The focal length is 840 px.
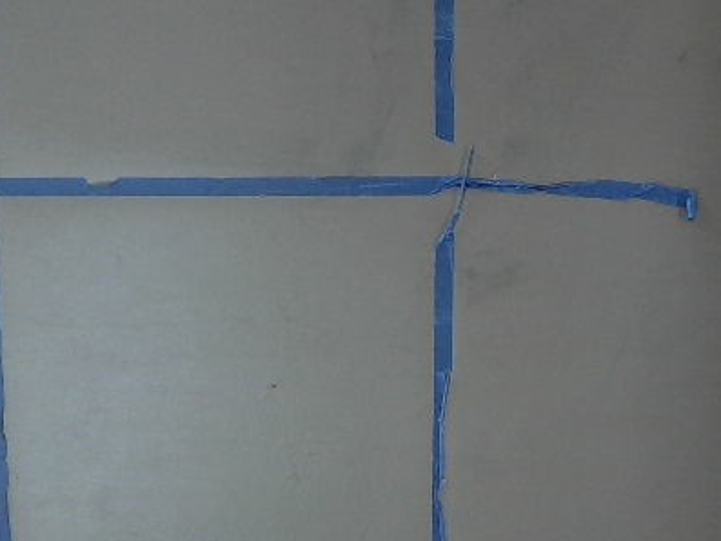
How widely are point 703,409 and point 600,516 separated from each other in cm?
8.3

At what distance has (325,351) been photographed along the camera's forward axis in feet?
1.52

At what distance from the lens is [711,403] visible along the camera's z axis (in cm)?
45.5

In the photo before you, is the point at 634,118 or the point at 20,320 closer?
the point at 634,118

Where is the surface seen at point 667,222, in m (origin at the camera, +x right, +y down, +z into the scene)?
(0.165, -0.026, 0.443)

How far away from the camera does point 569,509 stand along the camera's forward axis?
1.534 feet

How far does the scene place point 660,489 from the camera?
0.46 m

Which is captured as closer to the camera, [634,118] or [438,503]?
[634,118]

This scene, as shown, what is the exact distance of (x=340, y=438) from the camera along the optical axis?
1.538ft

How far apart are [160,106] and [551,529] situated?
12.40 inches

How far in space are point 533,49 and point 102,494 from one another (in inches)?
13.30

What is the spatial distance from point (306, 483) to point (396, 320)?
0.11 metres

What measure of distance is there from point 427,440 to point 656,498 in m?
0.13

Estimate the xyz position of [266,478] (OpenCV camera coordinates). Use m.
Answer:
(-0.052, 0.116, 0.474)

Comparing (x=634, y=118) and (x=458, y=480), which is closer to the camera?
(x=634, y=118)

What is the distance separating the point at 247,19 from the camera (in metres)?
0.44

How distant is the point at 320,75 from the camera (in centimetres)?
44.3

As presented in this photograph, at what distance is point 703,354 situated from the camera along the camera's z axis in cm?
45.2

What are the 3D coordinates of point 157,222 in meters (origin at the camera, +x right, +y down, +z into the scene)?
(-0.108, -0.026, 0.458)

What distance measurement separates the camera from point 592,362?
0.46 meters

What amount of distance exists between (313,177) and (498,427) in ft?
0.56
